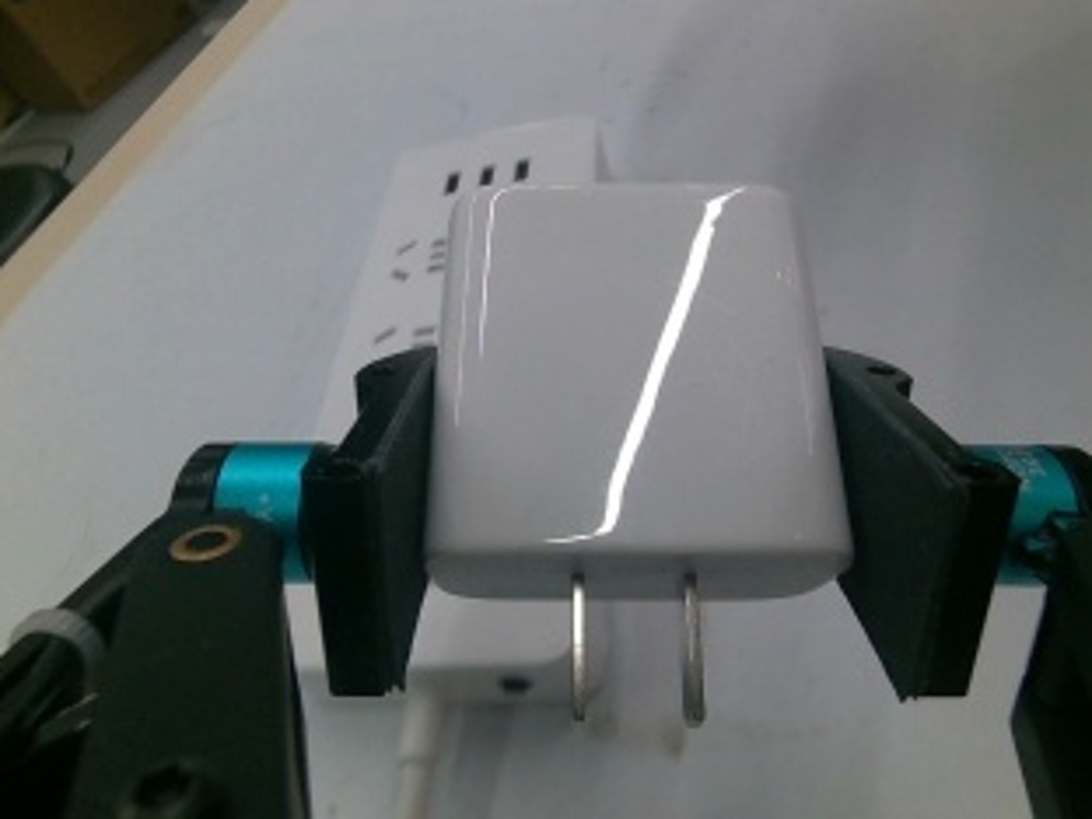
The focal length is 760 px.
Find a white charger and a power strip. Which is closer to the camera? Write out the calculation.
White charger: pixel (635, 460), depth ≈ 9.1 cm
Power strip: pixel (491, 649), depth ≈ 17.8 cm
Compare the depths: 9.1 < 17.8
Answer: white charger
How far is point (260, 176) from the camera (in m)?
0.392
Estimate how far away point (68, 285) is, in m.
0.379
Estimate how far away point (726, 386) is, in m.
0.094
